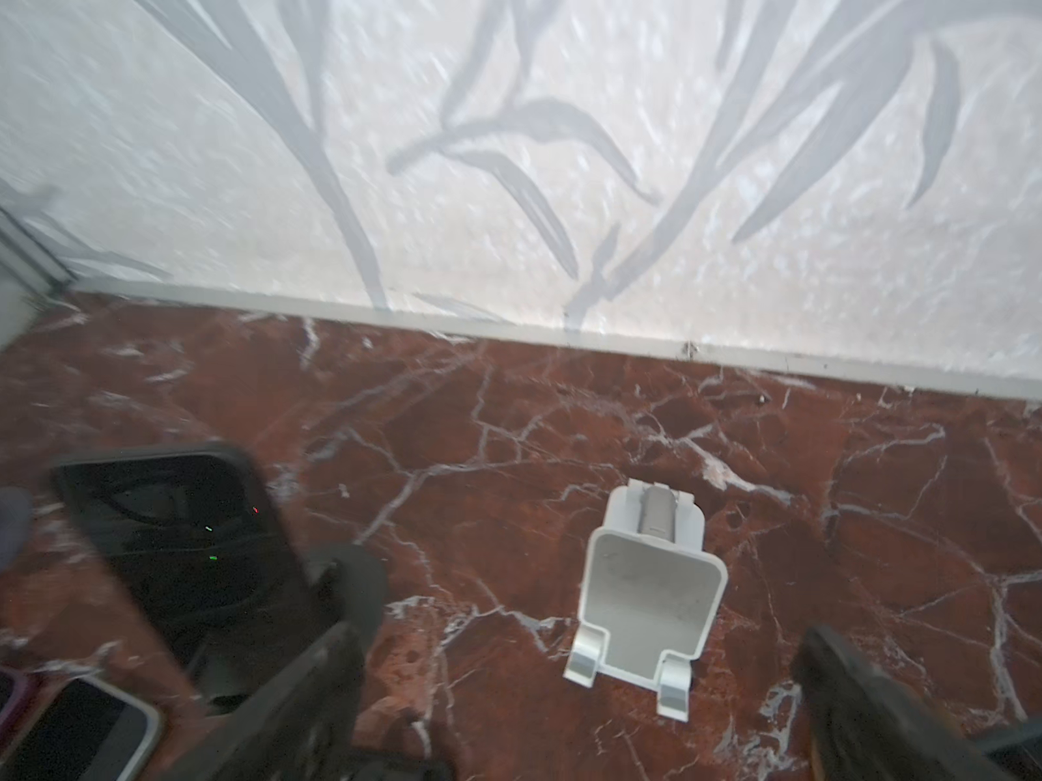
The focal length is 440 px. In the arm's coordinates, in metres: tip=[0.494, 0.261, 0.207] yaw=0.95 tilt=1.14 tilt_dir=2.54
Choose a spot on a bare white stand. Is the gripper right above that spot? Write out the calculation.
Bare white stand: pixel (647, 601)
Spot straight below the gripper: (587, 722)
Gap right in the image ≈ 0.033 m
Gap up in the image ≈ 0.042 m
Image right, in the arm's axes = (cos(yaw), sin(yaw)) = (cos(0.95), sin(0.95)) = (0.582, 0.813)
Image up, in the arm's axes = (-sin(yaw), cos(yaw)) = (-0.813, 0.582)
Move = gap right × image right + gap up × image up = 0.033 × (0.582, 0.813) + 0.042 × (-0.813, 0.582) = (-0.015, 0.051) m
Goal = tip + move = (0.494, 0.261) + (-0.015, 0.051) = (0.479, 0.312) m
Length of the move = √((-0.015)² + 0.051²) = 0.053 m
Lined up (within 0.02 m)? 0.053 ≥ 0.02, so no
